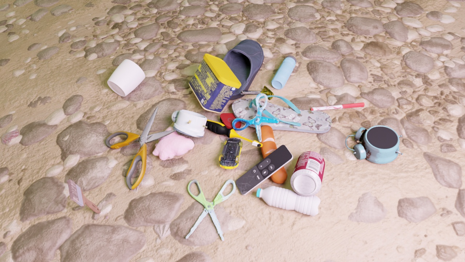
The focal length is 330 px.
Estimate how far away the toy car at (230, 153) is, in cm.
83.0
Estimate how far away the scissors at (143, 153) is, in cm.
85.3
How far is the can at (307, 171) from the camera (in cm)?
73.2
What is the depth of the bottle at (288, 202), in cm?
72.7
